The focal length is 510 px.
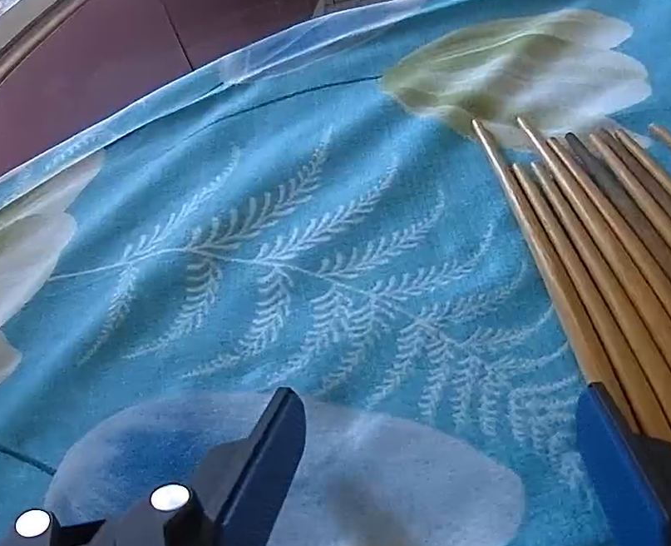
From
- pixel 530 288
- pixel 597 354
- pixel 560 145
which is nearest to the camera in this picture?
pixel 597 354

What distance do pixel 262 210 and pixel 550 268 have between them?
0.110 metres

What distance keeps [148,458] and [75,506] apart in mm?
35

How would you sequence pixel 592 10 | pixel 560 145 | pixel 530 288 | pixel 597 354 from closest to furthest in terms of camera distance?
1. pixel 597 354
2. pixel 530 288
3. pixel 560 145
4. pixel 592 10

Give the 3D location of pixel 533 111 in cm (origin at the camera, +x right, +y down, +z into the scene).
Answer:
(7.8, -6.6, 18.9)

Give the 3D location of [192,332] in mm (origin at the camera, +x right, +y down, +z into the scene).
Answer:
(-49, 20, 170)

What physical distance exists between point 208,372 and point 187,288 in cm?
3.9

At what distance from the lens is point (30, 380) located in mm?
182

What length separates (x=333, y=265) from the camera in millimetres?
169

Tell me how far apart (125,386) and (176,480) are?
1.69 inches

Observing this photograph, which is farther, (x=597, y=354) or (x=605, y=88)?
(x=605, y=88)

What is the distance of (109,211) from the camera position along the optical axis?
0.759 feet

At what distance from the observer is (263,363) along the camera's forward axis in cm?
15.4

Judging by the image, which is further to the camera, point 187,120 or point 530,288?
point 187,120

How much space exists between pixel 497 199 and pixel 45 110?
0.682 metres

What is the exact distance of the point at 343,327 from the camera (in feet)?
0.497

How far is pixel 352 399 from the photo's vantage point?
13.8 cm

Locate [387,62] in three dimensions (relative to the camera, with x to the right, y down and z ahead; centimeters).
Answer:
(2.3, -10.4, 23.9)

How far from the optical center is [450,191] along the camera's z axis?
0.572 ft

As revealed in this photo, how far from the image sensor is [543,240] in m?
0.148

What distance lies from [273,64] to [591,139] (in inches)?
6.82

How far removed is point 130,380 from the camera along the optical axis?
16.6 centimetres

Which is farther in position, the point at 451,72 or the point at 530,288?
the point at 451,72
